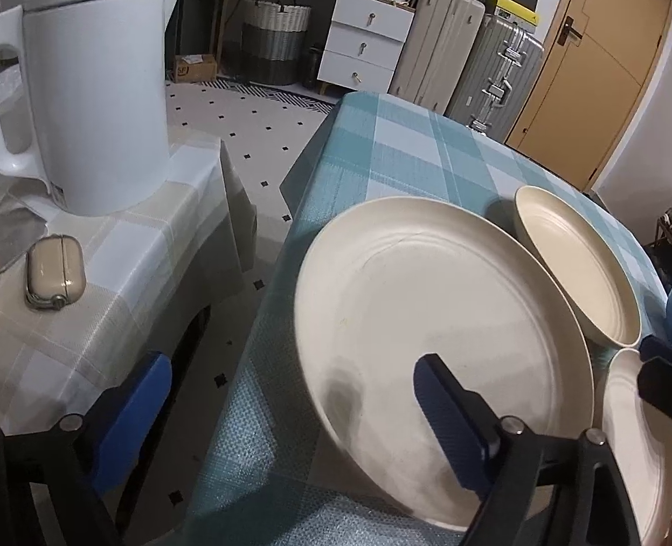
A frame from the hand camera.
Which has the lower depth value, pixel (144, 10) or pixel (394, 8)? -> Pixel (144, 10)
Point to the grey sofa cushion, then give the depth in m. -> Grey sofa cushion not found
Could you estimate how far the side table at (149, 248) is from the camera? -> 0.256 metres
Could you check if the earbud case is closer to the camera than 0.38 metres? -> Yes
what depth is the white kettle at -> 0.179 metres
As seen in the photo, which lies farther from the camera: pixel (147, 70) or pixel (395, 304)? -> Pixel (147, 70)
